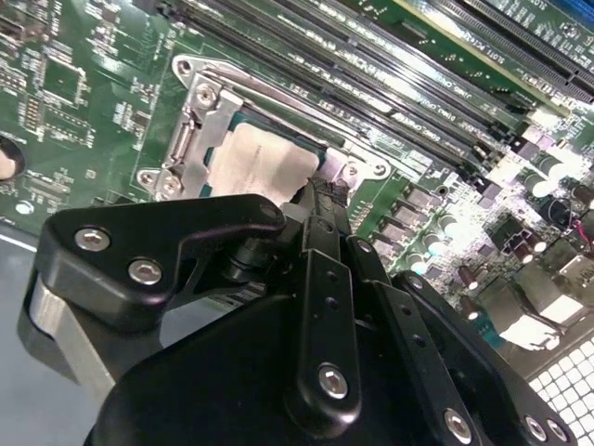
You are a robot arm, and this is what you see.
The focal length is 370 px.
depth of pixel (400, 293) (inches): 3.9
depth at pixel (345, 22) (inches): 5.3
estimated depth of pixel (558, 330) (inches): 6.9
